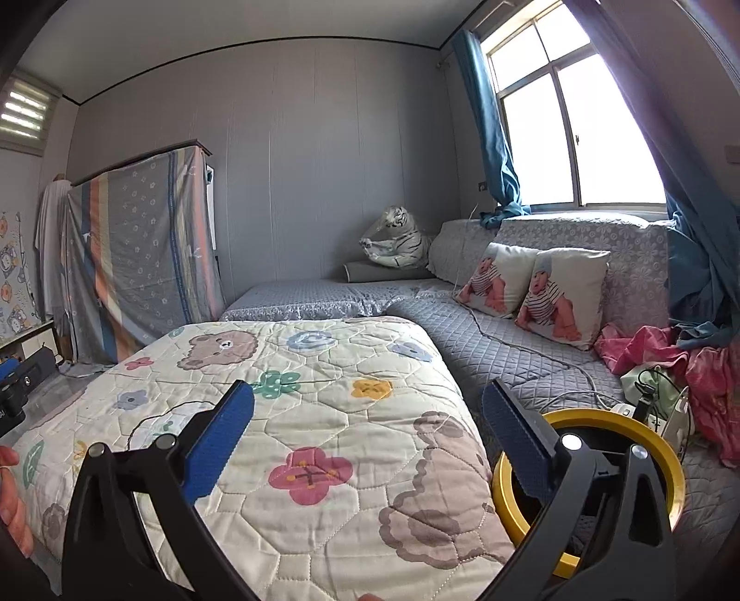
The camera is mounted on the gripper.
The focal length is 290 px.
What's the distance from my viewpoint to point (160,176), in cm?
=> 153.0 cm.
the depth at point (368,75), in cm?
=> 215.7 cm.
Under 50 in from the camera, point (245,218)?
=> No.
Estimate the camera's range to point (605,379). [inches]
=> 21.4 in.
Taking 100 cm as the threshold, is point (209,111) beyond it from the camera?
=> Yes.
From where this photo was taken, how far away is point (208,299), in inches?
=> 72.4 in.
